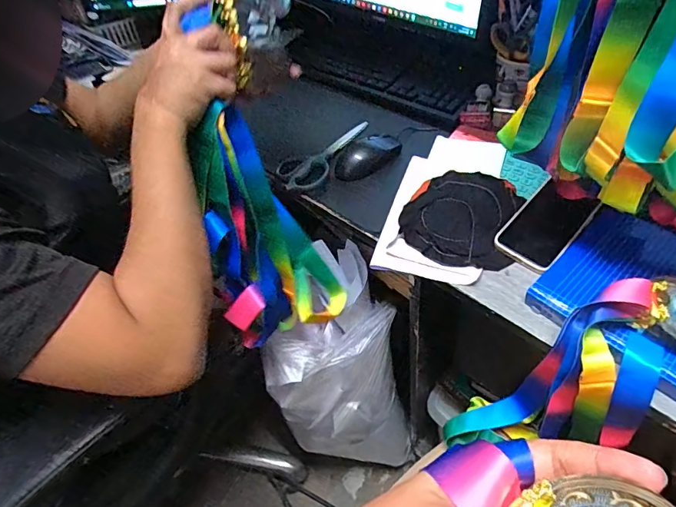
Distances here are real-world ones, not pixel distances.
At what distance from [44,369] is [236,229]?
216 mm

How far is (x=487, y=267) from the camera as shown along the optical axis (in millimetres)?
500

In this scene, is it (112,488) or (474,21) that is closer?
(112,488)

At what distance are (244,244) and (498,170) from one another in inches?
13.73

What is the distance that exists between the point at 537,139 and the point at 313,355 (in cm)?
41.0

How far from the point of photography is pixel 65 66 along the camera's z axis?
3.110 ft

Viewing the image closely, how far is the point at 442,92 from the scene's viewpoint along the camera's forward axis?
74.9 cm

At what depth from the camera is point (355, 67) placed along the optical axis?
0.833 meters

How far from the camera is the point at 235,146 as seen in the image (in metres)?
0.485

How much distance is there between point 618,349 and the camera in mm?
391

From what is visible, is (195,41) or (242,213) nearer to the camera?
(195,41)

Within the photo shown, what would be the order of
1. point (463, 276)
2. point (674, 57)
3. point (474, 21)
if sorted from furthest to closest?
point (474, 21) → point (463, 276) → point (674, 57)

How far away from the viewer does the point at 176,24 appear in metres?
0.457

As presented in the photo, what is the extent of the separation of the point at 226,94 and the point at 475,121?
1.291 feet

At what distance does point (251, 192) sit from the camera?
0.502m

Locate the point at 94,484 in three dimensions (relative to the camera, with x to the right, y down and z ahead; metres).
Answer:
(-0.311, 0.298, 0.601)

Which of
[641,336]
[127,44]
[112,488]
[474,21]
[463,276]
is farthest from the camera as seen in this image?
[127,44]

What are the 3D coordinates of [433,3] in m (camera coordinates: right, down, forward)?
(0.165, -0.430, 0.746)

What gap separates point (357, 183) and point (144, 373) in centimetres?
37.9

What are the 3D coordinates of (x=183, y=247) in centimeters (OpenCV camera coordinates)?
(-13.9, -0.5, 41.6)

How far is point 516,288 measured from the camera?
474 millimetres

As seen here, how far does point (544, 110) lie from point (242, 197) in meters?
0.322

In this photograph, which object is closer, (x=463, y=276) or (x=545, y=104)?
(x=545, y=104)
